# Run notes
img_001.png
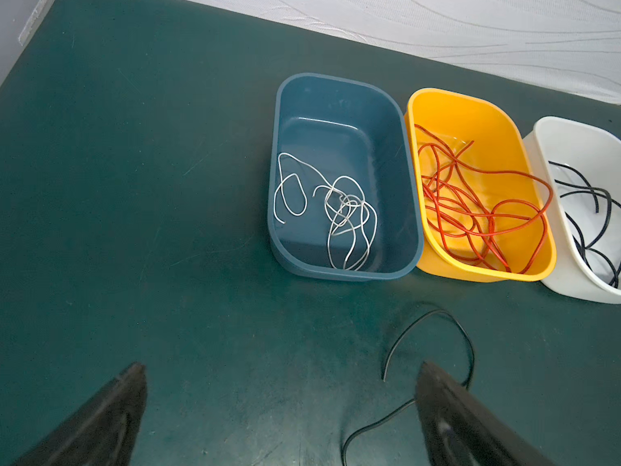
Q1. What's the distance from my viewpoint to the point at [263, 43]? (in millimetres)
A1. approx. 443 millimetres

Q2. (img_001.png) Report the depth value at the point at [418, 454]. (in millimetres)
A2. approx. 289 millimetres

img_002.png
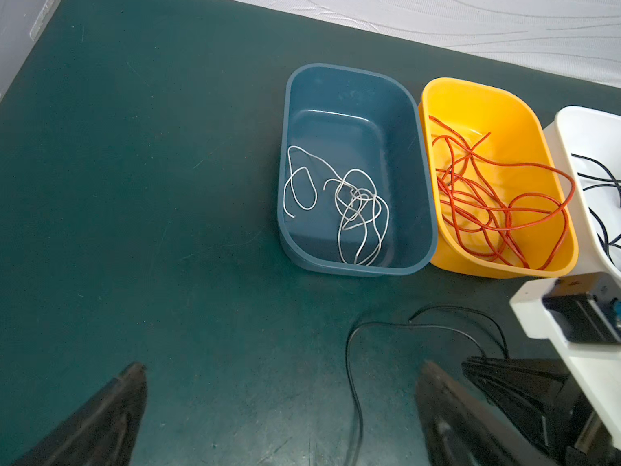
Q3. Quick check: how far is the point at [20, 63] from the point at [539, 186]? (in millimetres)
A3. approx. 701 millimetres

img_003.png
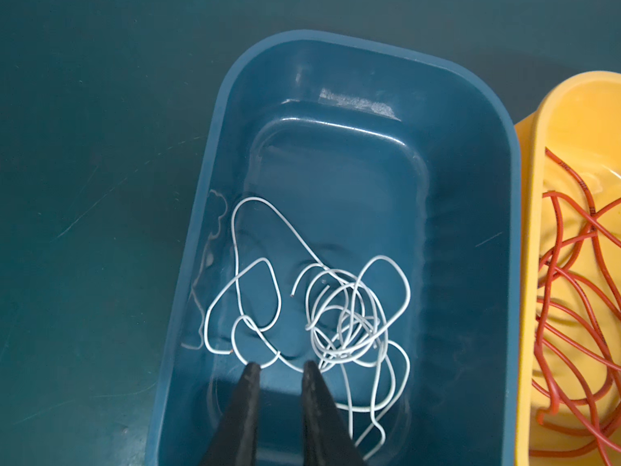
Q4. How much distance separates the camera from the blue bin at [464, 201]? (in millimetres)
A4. approx. 184 millimetres

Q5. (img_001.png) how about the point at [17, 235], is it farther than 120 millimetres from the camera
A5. yes

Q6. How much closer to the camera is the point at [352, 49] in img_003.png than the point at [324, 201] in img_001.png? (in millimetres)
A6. 206 millimetres

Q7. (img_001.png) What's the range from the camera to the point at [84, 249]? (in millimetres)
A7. approx. 265 millimetres

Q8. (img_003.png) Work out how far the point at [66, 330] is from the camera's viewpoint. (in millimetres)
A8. approx. 163 millimetres

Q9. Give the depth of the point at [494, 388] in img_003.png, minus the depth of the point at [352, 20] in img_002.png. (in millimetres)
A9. -343 millimetres

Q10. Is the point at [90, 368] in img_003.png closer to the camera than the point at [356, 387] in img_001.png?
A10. yes

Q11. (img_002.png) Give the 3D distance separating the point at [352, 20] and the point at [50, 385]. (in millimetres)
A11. approx. 633 millimetres

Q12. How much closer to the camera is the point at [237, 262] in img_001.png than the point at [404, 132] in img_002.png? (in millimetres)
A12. 53 millimetres

